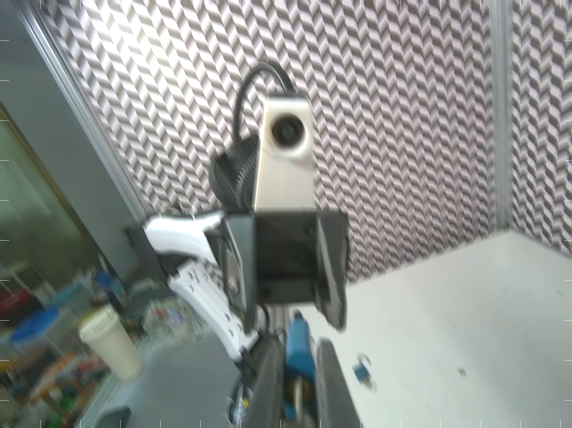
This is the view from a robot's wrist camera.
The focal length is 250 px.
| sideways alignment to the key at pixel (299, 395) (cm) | right 0.2 |
